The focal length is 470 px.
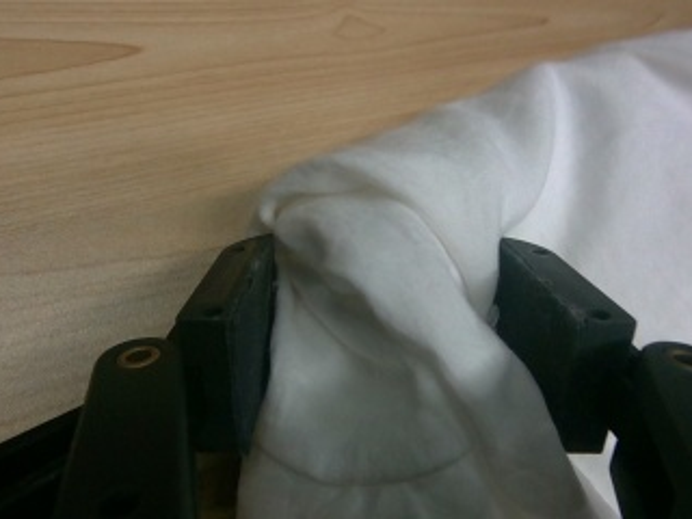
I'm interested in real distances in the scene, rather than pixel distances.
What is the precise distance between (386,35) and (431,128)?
6.8 centimetres

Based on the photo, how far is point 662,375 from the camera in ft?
0.210

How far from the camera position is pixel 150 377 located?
63 mm

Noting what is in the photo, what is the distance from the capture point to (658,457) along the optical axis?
2.39 inches

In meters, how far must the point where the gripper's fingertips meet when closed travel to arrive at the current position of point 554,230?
0.059

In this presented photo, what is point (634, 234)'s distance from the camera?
0.144 meters

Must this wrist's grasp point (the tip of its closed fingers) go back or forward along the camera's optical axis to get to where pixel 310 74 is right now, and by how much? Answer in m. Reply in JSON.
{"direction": "forward", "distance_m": 0.033}

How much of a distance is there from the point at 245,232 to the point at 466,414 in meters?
0.061

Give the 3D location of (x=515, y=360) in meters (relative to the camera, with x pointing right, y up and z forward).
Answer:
(0.030, -0.018, 0.083)

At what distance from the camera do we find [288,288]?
9.4 cm

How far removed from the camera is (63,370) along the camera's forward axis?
0.091m

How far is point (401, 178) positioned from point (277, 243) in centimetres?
2.9

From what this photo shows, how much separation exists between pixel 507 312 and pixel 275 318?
46 millimetres

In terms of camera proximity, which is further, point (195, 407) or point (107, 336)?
point (107, 336)

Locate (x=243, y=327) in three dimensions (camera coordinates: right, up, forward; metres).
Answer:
(-0.016, -0.011, 0.073)

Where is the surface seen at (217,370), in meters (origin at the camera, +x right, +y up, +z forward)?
(-0.019, -0.016, 0.068)

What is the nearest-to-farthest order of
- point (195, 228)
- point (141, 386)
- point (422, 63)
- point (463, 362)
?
point (141, 386), point (463, 362), point (195, 228), point (422, 63)

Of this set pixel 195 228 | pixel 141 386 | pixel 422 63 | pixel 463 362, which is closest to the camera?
pixel 141 386

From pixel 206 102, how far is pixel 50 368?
0.078 metres

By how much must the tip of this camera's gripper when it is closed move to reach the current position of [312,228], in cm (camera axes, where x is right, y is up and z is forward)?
(-1.5, 1.4, -2.0)

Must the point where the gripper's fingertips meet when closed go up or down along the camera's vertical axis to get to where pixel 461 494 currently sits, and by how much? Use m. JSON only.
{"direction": "down", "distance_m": 0.032}

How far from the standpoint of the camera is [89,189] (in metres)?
0.108

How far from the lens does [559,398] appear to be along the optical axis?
75 mm

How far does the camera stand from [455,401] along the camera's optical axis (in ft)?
0.264

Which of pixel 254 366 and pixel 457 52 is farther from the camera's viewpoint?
pixel 457 52

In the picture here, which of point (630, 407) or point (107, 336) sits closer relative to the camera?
point (630, 407)

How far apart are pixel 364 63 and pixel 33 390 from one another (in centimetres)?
13.1
